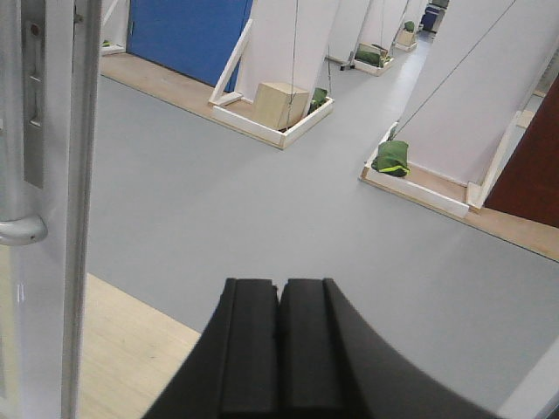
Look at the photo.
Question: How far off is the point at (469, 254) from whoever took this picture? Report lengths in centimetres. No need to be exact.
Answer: I'd say 214 cm.

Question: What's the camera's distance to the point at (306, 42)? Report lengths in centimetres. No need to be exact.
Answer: Approximately 285 cm.

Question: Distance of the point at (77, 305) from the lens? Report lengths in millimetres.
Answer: Somewhere near 500 mm.

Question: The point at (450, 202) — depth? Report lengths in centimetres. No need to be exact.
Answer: Roughly 244 cm from the viewpoint.

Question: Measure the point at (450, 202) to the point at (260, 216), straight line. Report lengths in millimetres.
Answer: Just about 1154 mm.

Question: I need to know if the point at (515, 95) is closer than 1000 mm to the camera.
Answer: No

